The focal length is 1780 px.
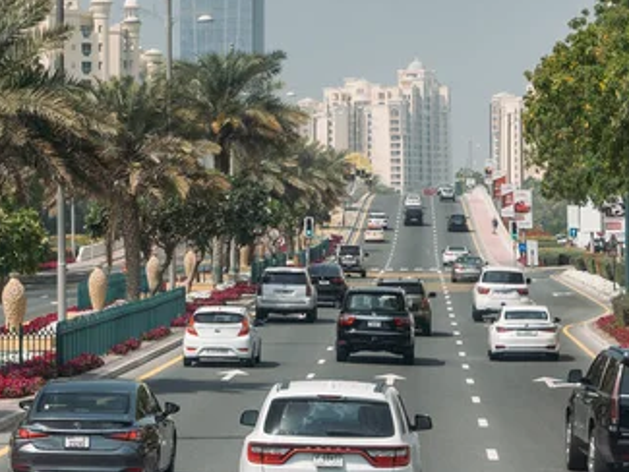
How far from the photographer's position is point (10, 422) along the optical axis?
1141 inches

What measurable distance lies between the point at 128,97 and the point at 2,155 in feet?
78.1

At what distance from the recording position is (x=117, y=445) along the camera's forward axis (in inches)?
786

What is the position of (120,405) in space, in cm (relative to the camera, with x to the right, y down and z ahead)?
(-225, 197, 2072)

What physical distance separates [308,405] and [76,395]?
15.0 feet

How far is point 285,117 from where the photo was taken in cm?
7781

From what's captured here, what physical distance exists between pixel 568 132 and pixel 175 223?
74.5 feet

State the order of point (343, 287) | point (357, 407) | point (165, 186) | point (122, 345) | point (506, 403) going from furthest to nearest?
point (343, 287), point (165, 186), point (122, 345), point (506, 403), point (357, 407)

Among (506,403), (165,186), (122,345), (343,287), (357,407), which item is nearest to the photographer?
(357,407)

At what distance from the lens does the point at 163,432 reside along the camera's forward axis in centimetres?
2142

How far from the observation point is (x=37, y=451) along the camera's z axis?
20.0m

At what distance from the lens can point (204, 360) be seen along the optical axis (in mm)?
42522

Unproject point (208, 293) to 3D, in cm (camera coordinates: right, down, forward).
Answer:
(-451, 242, 7559)

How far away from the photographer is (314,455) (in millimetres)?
16437

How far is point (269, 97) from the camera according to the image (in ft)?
253

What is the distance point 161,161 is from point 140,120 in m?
1.58

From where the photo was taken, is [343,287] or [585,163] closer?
[585,163]

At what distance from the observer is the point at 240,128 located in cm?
7620

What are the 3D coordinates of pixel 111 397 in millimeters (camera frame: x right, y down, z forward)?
(-2372, 1887, 20830)

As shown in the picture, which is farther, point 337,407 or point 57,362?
point 57,362

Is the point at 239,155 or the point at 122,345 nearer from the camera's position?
the point at 122,345

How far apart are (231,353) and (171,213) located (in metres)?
28.5

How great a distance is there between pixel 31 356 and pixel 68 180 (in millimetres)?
6284
